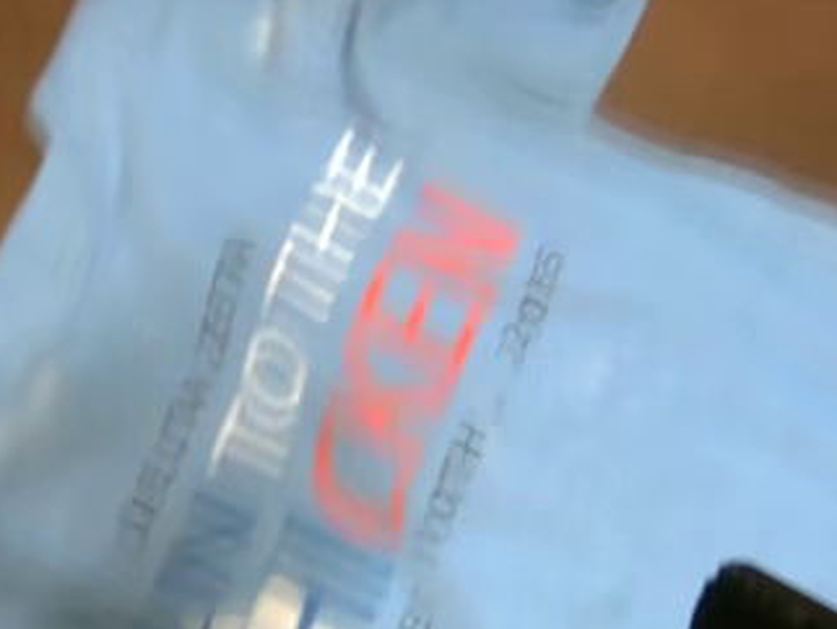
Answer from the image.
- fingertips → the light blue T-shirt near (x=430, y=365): 31 centimeters
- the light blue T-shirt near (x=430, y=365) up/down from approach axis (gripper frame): down by 14 centimeters
